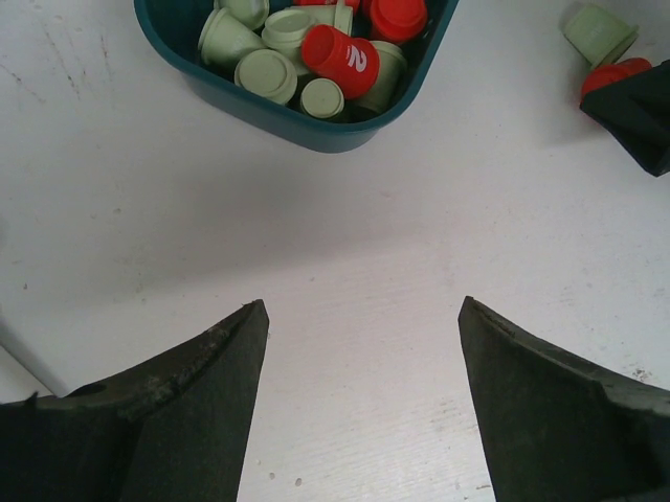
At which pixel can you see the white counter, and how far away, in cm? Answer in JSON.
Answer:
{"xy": [335, 241], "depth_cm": 27.2}

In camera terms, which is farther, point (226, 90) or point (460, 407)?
point (460, 407)

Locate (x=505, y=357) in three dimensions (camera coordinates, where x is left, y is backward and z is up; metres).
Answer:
(-0.043, -0.104, -0.027)

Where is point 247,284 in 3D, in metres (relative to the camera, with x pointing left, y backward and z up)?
(0.057, -0.262, -0.021)

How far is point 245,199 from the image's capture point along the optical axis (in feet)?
0.880

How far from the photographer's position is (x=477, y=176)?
0.291m

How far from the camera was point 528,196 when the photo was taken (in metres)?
0.294

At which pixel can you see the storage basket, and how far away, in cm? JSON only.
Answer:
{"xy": [315, 131], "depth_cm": 21.7}

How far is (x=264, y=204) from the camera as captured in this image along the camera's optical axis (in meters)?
0.269

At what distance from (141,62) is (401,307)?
23.8cm

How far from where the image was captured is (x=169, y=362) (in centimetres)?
9.0

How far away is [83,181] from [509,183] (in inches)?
11.30

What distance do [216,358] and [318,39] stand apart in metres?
0.198

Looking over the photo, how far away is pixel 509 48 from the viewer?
0.308 metres

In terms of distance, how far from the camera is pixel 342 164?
10.99 inches

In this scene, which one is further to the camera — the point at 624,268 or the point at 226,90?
the point at 624,268

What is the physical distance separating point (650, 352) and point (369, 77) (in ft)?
0.903

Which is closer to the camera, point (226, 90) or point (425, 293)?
point (226, 90)

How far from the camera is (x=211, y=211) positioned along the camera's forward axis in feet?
0.868
